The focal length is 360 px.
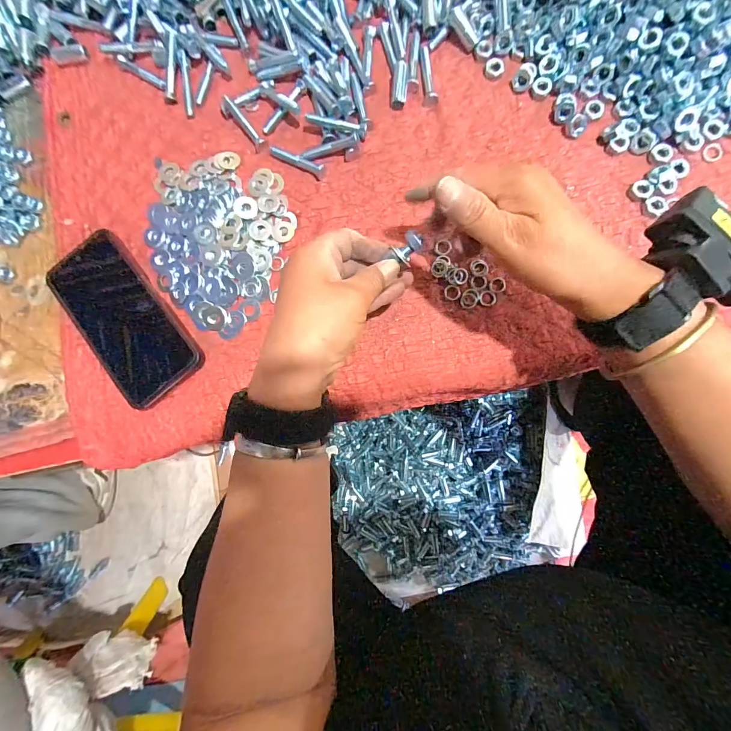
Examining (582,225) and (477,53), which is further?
(477,53)

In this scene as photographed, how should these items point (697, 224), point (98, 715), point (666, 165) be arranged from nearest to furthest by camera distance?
point (697, 224) < point (666, 165) < point (98, 715)

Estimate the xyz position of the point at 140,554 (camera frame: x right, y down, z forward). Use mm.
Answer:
(-501, 422, 797)

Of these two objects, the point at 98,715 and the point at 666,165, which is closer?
the point at 666,165

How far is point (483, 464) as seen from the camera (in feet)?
2.167

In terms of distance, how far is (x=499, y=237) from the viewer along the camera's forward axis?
208 millimetres

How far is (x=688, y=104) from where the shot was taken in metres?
0.300

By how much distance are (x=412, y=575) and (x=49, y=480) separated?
699 mm

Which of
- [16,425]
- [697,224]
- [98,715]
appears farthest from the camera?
[98,715]

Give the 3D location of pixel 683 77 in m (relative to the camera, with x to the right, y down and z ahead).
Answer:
(0.262, -0.237, 0.294)

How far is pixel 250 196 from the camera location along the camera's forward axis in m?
0.340

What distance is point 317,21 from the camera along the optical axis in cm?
33.6

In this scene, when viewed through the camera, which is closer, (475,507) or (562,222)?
(562,222)

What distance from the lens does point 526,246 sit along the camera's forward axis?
0.205 meters

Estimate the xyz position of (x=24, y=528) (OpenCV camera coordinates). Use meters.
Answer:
(-0.578, 0.276, 0.605)

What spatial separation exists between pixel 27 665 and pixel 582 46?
0.996 m

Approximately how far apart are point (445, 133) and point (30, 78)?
435mm

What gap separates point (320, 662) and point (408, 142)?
1.380 ft

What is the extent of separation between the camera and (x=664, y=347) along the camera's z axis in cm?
20.5

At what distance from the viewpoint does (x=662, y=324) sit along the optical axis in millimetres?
199

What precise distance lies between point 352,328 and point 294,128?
0.823ft

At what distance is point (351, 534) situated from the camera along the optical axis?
0.732 m

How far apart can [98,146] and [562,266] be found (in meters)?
0.445
